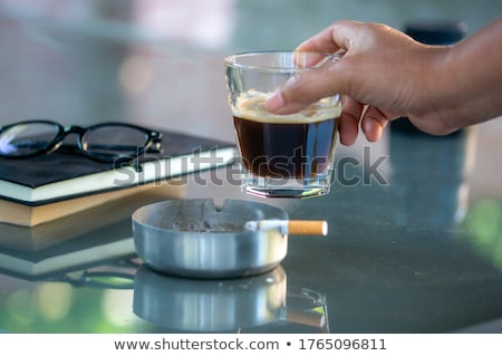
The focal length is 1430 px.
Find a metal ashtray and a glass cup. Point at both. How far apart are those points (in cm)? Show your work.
Metal ashtray: at (211, 237), depth: about 85.8 cm
Glass cup: at (281, 136), depth: about 92.4 cm
Difference across the image: about 7.6 cm
Depth difference = 92.4 - 85.8 = 6.6 cm
Straight-line distance = sqrt(difference across the image^2 + depth difference^2) = sqrt(7.6^2 + 6.6^2) = 10.1 cm
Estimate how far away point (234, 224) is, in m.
0.94
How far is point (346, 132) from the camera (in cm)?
105.4
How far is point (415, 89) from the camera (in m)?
0.92
